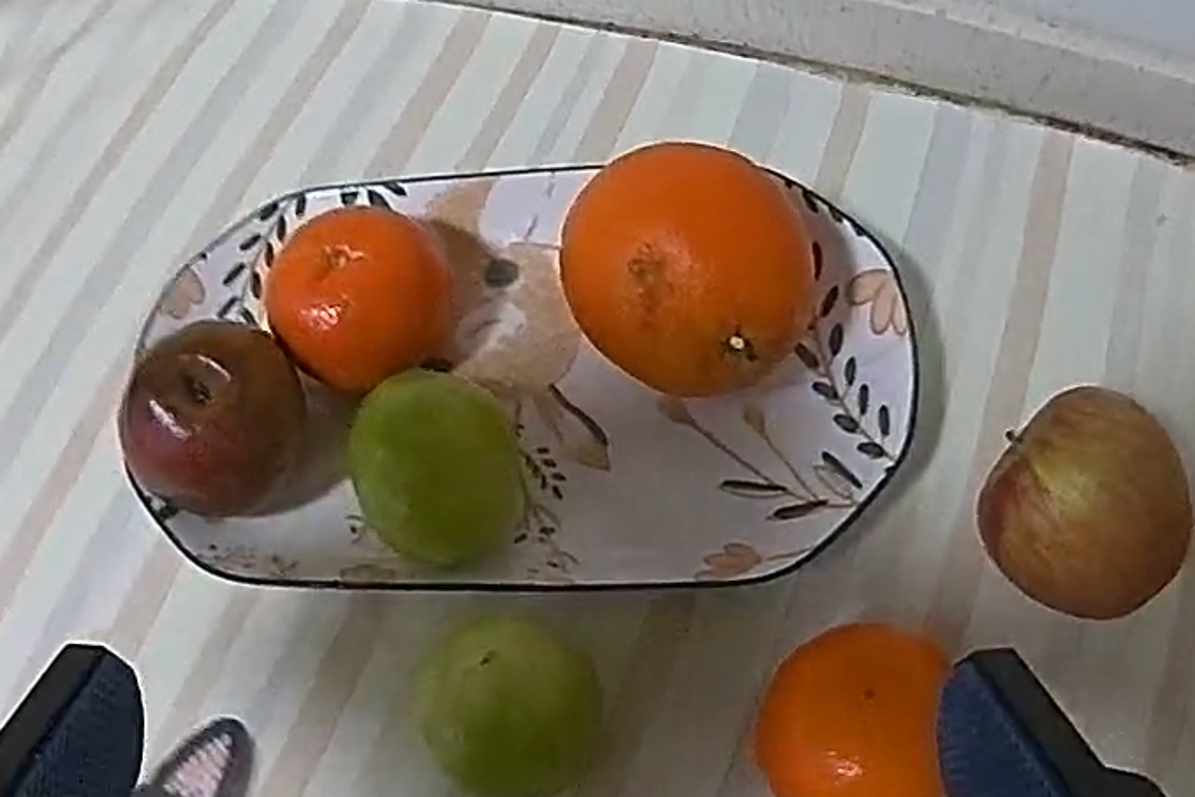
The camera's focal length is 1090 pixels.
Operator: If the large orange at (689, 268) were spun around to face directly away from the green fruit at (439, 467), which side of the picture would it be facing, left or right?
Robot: Right.
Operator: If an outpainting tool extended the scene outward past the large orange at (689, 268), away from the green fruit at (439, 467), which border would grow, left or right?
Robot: Right.
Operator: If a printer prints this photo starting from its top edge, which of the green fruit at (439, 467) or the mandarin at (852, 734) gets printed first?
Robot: The green fruit.
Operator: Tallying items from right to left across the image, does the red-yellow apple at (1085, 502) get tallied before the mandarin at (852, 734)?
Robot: Yes.
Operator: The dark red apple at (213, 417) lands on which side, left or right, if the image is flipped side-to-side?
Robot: Right.
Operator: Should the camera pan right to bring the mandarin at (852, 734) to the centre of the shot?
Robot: Yes.
